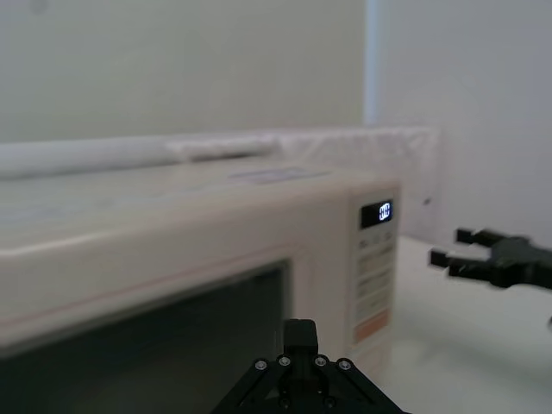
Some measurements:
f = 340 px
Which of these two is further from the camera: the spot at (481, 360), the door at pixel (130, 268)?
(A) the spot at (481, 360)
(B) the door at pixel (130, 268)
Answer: A
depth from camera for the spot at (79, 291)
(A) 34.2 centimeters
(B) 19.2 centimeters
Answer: B
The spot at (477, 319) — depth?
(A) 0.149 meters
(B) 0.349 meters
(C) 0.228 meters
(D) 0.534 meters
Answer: D
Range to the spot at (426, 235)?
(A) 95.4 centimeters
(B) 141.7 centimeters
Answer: A
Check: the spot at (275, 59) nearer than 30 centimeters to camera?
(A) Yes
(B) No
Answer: B
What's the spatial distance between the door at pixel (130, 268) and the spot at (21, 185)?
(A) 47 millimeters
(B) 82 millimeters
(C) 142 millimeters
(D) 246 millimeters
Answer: D
